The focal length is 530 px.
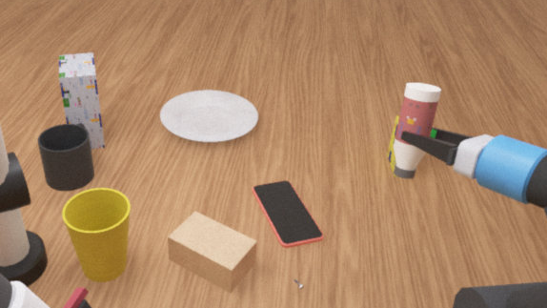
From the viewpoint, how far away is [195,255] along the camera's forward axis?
73.1 centimetres

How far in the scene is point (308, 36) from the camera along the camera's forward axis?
1480 millimetres

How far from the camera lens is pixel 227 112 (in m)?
1.11

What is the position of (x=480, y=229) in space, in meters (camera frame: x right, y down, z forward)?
(0.330, 0.121, 0.891)

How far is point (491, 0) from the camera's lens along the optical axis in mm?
1826

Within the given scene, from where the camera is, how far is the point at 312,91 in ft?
4.02

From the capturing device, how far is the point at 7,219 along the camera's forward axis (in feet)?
2.13

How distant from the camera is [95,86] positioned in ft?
2.96

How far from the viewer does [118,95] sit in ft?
3.75

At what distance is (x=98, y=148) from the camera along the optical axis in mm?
978

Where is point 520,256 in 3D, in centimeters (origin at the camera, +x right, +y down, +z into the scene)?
(37.3, 15.5, 84.9)

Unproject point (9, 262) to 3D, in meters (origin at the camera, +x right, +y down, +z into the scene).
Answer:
(-0.357, 0.147, 0.686)
